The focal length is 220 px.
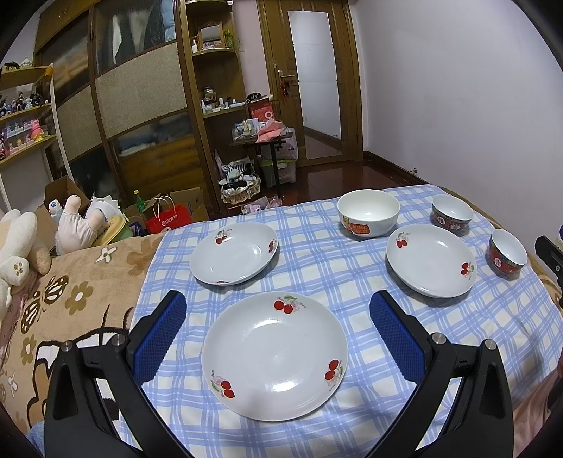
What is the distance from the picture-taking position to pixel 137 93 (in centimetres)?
95.9

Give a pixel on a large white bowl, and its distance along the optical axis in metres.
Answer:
(368, 212), 0.467 metres

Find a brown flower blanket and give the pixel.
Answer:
[70, 299]

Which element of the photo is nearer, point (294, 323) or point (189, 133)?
point (294, 323)

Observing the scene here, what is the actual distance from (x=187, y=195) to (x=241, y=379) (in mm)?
1235

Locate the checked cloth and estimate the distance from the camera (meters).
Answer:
[317, 268], 0.363 meters

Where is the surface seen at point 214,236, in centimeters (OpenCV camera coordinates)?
(-15.0, 1.7, 48.8)

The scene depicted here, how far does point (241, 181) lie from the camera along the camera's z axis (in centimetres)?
138.2

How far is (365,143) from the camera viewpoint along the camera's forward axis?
2.093m

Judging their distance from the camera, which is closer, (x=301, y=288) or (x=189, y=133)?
(x=301, y=288)

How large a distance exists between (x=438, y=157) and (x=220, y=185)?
5.165 feet

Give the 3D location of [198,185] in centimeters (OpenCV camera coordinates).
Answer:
(-55.7, -30.5, 142.1)

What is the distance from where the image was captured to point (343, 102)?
181.5cm

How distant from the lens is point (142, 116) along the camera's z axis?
3.460 feet

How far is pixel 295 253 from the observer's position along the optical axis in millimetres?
415

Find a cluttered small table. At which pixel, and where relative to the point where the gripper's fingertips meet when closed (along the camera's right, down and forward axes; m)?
(260,141), offset (-0.102, -0.536, 1.032)

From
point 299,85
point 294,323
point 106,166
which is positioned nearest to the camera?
point 294,323

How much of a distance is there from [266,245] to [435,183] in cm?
151.0

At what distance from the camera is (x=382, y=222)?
14.63 inches

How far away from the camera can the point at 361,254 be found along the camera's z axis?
1.232ft

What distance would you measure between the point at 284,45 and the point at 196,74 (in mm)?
942
